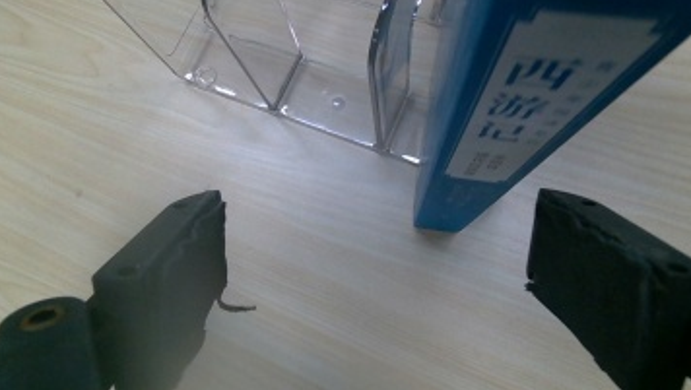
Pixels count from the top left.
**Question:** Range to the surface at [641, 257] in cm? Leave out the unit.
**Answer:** 6.9

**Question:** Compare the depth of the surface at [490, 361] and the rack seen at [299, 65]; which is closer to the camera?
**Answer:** surface at [490, 361]

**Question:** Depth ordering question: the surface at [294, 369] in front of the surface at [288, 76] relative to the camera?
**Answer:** Yes.

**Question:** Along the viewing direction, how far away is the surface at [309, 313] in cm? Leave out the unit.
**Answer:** 25.9

